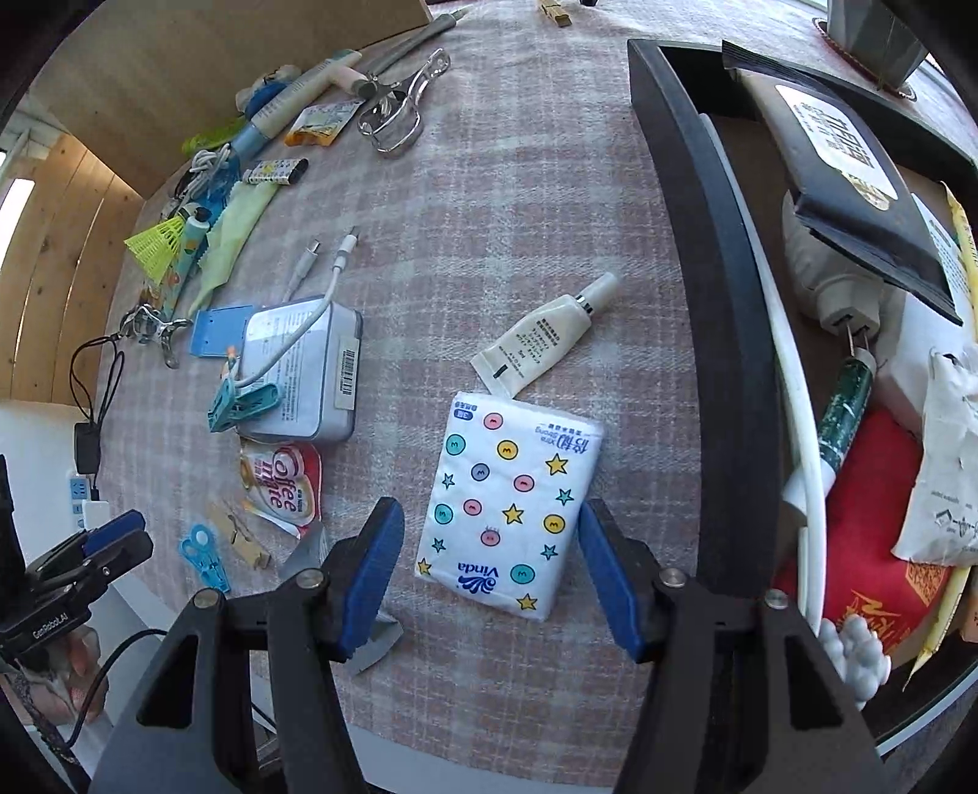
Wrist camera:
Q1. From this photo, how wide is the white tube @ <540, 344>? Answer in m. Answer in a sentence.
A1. The true width of the white tube @ <540, 344> is 0.021 metres.

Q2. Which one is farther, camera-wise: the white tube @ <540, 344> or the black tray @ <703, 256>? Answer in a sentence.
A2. Seen from the camera, of the white tube @ <540, 344> and the black tray @ <703, 256> the further one is the white tube.

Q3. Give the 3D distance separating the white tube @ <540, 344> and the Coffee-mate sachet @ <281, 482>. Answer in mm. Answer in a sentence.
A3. The segment joining the white tube @ <540, 344> and the Coffee-mate sachet @ <281, 482> has a length of 143 millimetres.

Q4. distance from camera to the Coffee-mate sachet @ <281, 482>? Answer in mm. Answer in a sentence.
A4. The Coffee-mate sachet @ <281, 482> is at a depth of 169 millimetres.

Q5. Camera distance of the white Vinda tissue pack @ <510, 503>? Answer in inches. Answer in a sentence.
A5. The z-distance from the camera to the white Vinda tissue pack @ <510, 503> is 4.8 inches.

